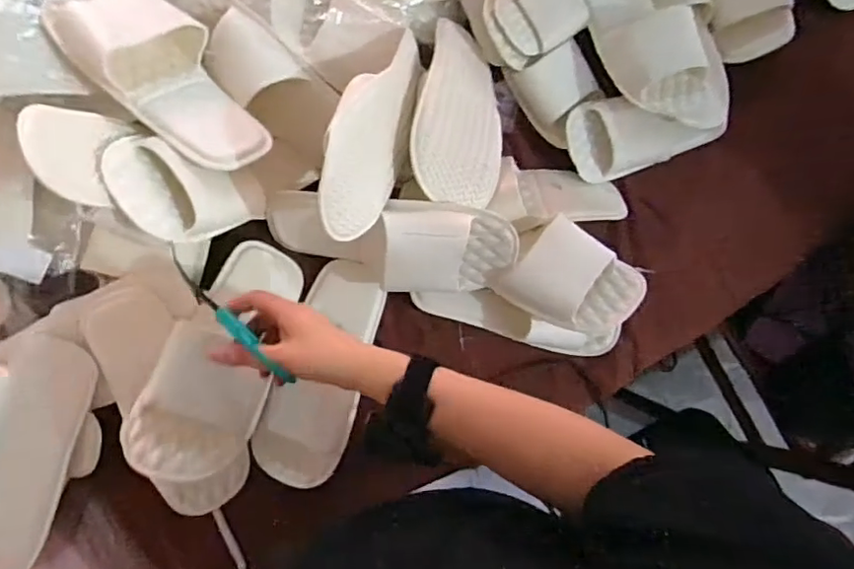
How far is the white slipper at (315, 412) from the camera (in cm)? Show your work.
Opposite edges: (364, 270), (282, 484)
Actual size parallel to the image plane ≈ 25.8 cm
Size in the image = √((364 − 282)² + (484 − 270)²) = 229 px
Focal length ≈ 580 px
Depth = focal length × actual size ÷ size in the image = 580 × 25.8 ÷ 229 = 65.3 cm
